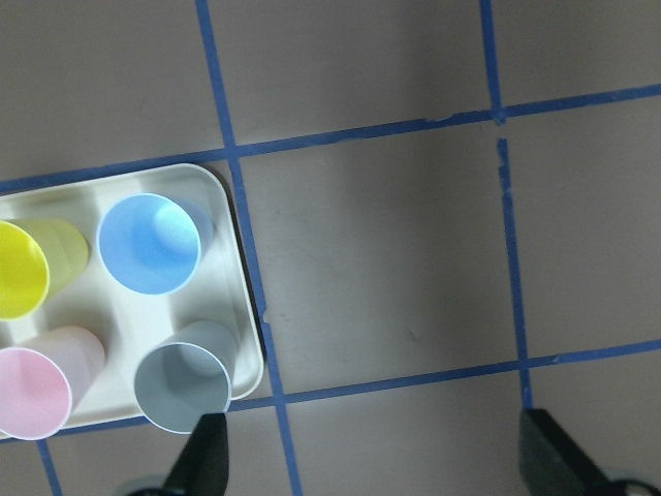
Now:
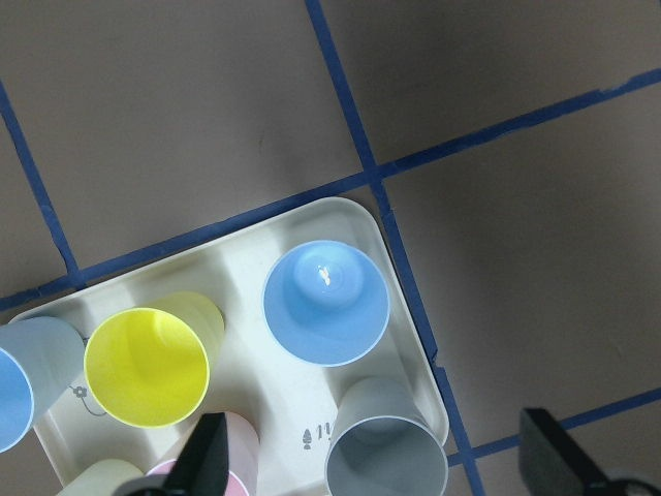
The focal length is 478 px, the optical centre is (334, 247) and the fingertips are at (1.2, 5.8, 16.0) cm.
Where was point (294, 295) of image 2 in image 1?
[147, 239]
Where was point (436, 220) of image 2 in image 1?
[279, 200]
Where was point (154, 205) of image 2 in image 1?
[44, 143]
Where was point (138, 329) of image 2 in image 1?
[12, 243]
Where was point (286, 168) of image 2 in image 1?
[159, 133]
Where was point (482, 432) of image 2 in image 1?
[295, 382]
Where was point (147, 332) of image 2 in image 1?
[21, 247]
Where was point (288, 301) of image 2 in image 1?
[137, 242]
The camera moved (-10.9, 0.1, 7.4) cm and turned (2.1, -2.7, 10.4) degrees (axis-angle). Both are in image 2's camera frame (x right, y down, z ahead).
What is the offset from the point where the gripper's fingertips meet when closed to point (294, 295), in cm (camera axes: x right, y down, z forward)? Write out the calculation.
In image 1: (147, 239)
Lens distortion: small
Without the rotation = (147, 239) rotated by (-2.1, 2.7, -10.4) degrees = (175, 288)
Disparity in x = 175 - 294 = -119 px
Pixels from centre = 175 - 334 = -159 px
Depth = (focal length · move right - pixels from centre · move ahead) / disparity = (478 · (-10.9) - (-159) · 7.4) / (-119) = (-5210.2 - (-1176.6)) / (-119) = -4033.6 / (-119) = 33.9 cm
Right of the camera = (x - centre x) · depth / focal length = (294 - 334) · 33.9 / 478 = -2.8 cm
Down from the camera = (y - centre y) · depth / focal length = (295 - 247) · 33.9 / 478 = 3.4 cm
From the fingertips = (right, down, depth) - fingertips = (-2.8, 3.4, 33.9) - (1.2, 5.8, 16.0) = (-4.0, -2.4, 17.9) cm
Would closing now pinch that exact spot? no
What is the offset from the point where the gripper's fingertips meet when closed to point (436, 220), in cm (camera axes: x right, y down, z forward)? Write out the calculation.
In image 1: (279, 200)
Lens distortion: small
Without the rotation = (279, 200) rotated by (-2.1, 2.7, -10.4) degrees = (296, 226)
Disparity in x = 296 - 436 = -140 px
Pixels from centre = 296 - 334 = -38 px
Depth = (focal length · move right - pixels from centre · move ahead) / disparity = (478 · (-10.9) - (-38) · 7.4) / (-140) = (-5210.2 - (-281.2)) / (-140) = -4929 / (-140) = 35.2 cm
Right of the camera = (x - centre x) · depth / focal length = (436 - 334) · 35.2 / 478 = 7.5 cm
Down from the camera = (y - centre y) · depth / focal length = (220 - 247) · 35.2 / 478 = -2.0 cm
From the fingertips = (right, down, depth) - fingertips = (7.5, -2.0, 35.2) - (1.2, 5.8, 16.0) = (6.3, -7.8, 19.2) cm
Would closing now pinch that exact spot? no
